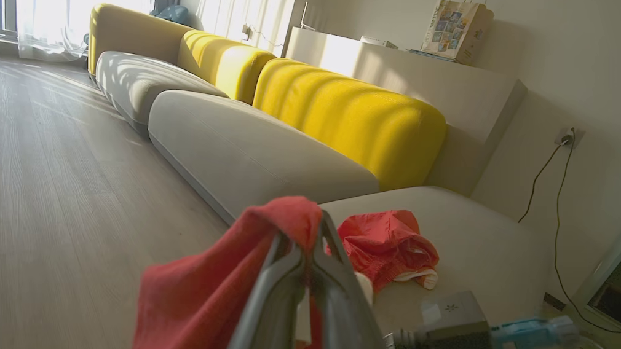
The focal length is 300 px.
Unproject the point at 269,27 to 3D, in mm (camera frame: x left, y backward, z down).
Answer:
(301, -2228, -1083)

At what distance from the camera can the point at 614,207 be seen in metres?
1.099

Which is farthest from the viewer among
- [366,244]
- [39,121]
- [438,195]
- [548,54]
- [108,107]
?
[108,107]

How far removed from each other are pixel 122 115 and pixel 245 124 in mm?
1111

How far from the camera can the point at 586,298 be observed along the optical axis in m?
1.036

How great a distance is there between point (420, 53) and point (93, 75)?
2454 millimetres

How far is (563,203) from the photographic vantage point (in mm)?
1212

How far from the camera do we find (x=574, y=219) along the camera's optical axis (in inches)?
46.54

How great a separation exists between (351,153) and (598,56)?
107.1 cm

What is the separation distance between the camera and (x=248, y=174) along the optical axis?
970 mm

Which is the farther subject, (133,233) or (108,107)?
(108,107)

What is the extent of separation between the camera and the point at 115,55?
2082 millimetres

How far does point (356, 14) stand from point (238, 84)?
93.1cm

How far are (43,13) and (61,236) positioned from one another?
116.59 inches

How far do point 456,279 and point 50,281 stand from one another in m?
0.937

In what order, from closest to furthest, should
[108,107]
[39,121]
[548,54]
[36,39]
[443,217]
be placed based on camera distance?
[443,217], [548,54], [39,121], [108,107], [36,39]

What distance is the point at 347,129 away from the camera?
1.346 m

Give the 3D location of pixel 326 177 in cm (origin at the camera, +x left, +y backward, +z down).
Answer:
(-5.1, -98.1, 1.1)

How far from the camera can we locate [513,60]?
1370 millimetres

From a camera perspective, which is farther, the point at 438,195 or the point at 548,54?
the point at 548,54

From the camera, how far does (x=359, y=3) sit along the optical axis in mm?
2033

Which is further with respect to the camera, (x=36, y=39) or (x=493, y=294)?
(x=36, y=39)

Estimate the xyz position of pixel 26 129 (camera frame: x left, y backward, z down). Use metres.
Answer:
(1.365, -1.422, -0.218)
